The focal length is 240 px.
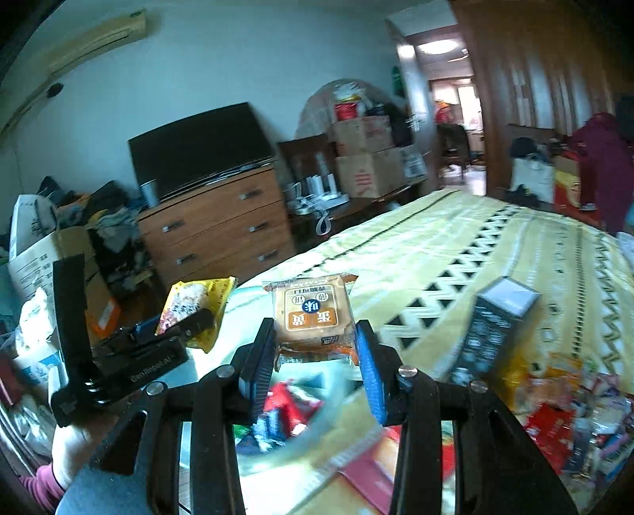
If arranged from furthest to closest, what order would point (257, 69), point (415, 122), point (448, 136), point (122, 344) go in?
1. point (448, 136)
2. point (415, 122)
3. point (257, 69)
4. point (122, 344)

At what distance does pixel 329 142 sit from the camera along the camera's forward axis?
1.691 meters

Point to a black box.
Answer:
(495,329)

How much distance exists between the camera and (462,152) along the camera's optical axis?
3.036m

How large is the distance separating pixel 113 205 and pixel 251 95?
1.125 metres

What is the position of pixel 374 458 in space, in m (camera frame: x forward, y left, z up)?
(0.237, -0.077, -0.255)

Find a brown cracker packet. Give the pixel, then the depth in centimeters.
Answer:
(313, 313), 12.8 centimeters

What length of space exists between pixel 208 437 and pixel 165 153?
1446mm

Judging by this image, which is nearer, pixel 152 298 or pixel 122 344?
pixel 122 344

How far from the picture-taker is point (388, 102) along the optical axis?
187.4cm

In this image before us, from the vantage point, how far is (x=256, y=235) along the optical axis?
1245 mm

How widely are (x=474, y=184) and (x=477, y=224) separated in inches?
112.50

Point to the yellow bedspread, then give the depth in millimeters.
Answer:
(456, 246), 668 millimeters

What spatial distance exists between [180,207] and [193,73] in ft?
3.240

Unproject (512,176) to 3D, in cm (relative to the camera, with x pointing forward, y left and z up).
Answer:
(122.2, -140.5, 62.9)

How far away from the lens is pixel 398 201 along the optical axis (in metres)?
1.770

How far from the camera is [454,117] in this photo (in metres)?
3.427

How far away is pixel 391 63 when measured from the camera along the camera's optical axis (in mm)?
1878

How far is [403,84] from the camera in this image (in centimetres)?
169.5

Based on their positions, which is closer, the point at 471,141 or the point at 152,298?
the point at 152,298
